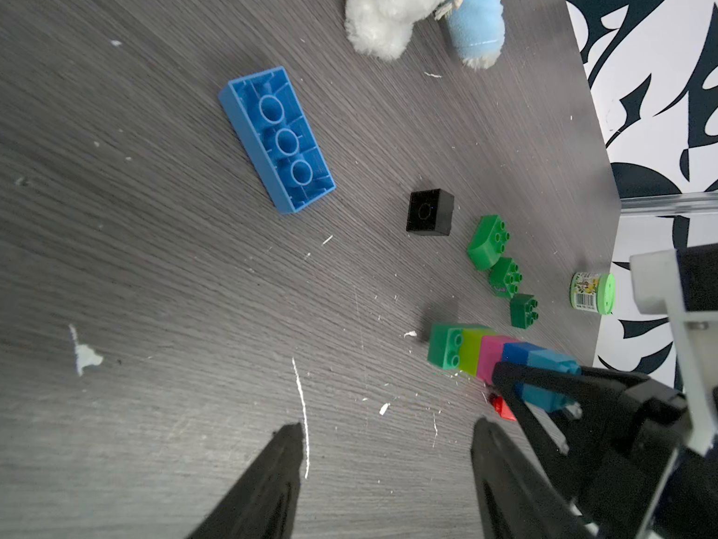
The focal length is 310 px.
Ignore everything else; how wide is the blue brick at <260, 102>?
1: 0.036 m
2: 0.075 m
3: 0.157 m
Answer: 1
Depth reading at the blue brick at <260, 102>?
1: 0.426 m
2: 0.155 m
3: 0.257 m
4: 0.094 m
Answer: 2
